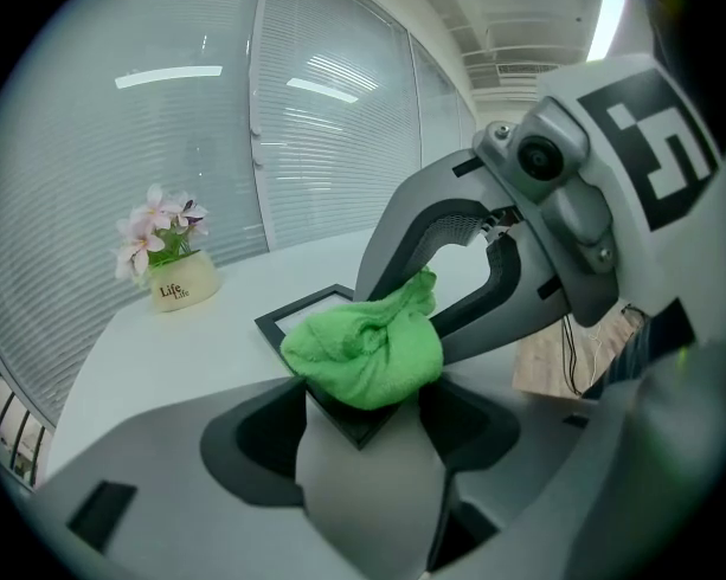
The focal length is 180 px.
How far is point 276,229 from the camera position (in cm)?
52.3

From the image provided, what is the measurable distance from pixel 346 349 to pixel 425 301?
0.066 metres

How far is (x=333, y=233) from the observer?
0.688 m

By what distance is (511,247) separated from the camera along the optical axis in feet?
0.262

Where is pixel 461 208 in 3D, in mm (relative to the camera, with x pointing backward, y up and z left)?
(-89, 46, -57)

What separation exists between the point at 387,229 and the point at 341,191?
2.174 feet

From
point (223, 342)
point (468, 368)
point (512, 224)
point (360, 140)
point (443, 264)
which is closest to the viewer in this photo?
point (512, 224)

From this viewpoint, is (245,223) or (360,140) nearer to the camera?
(245,223)

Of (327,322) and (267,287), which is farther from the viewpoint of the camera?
(267,287)

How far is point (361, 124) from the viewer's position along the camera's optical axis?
0.598 metres

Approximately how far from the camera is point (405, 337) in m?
0.094

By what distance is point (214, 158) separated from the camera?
0.324 meters

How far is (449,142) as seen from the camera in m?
1.193

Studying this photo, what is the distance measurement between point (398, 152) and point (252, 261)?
909 millimetres

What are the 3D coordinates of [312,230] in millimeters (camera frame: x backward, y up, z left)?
(-617, 221, 187)

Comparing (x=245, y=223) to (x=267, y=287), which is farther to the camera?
(x=245, y=223)

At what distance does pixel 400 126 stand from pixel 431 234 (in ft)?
3.596

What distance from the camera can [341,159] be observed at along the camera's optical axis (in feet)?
1.966

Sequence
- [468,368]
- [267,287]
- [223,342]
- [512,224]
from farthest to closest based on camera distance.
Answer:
[267,287], [223,342], [468,368], [512,224]

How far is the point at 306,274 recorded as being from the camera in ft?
1.003

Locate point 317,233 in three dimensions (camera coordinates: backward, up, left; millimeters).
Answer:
(-637, 213, 170)

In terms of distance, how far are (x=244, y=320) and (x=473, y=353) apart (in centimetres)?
22.7

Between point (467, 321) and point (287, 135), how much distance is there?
2.262ft
